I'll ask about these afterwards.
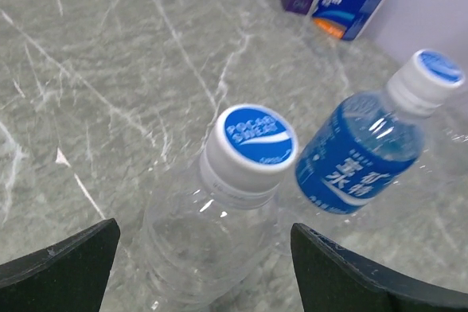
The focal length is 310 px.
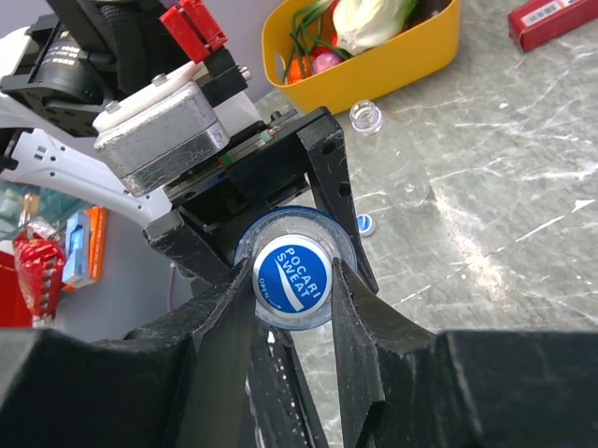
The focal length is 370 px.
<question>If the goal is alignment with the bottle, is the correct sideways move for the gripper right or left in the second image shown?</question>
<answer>Right.</answer>
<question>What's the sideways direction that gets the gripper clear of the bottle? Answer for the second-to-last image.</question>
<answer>Left.</answer>
